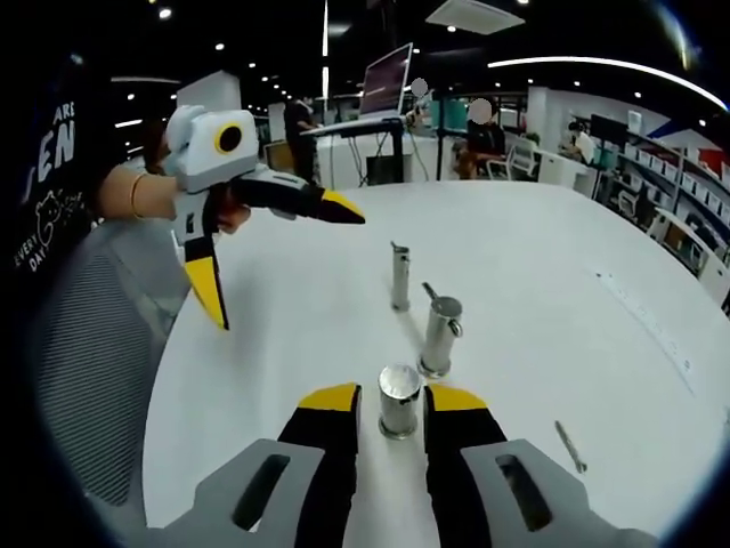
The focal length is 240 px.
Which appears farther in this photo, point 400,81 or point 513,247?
point 400,81

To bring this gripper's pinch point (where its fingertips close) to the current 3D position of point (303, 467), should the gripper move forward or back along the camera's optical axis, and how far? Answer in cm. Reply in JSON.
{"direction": "back", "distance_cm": 7.5}

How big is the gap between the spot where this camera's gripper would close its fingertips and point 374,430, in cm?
4.2

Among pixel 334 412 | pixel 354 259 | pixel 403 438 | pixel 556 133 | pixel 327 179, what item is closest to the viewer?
pixel 334 412

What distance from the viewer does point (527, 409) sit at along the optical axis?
136 mm

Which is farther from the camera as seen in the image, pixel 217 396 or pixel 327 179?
pixel 327 179

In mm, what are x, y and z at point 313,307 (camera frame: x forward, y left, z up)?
(237, 68, -29)

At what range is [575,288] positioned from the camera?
0.783ft

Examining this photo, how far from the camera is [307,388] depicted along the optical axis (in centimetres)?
16.4

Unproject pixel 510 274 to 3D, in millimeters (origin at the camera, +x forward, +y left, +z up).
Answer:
(268, -161, 5)

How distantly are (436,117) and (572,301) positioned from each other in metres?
1.783

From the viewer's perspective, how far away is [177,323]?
8.37 inches

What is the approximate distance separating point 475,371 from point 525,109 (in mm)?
6415

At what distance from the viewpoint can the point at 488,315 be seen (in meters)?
0.217

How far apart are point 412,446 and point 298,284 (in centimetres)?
20.8

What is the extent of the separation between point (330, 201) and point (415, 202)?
29.9cm

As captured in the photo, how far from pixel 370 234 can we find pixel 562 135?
5.765 m

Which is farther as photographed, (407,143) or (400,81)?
(407,143)

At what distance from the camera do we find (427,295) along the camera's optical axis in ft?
0.806

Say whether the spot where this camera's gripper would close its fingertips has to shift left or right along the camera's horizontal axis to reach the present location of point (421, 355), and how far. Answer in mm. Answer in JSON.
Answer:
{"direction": "right", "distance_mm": 28}

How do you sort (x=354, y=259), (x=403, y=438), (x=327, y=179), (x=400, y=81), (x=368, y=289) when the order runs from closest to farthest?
(x=403, y=438) < (x=368, y=289) < (x=354, y=259) < (x=400, y=81) < (x=327, y=179)

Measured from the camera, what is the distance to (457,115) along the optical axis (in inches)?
54.90

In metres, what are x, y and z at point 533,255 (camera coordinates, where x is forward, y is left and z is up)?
(0.303, -0.224, 0.035)

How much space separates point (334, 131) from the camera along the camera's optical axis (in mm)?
507

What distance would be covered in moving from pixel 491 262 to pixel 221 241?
0.457m

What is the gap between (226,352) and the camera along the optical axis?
18.7 centimetres

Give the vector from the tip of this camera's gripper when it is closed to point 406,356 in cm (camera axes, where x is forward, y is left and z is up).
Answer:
(6.2, -1.7, -0.1)
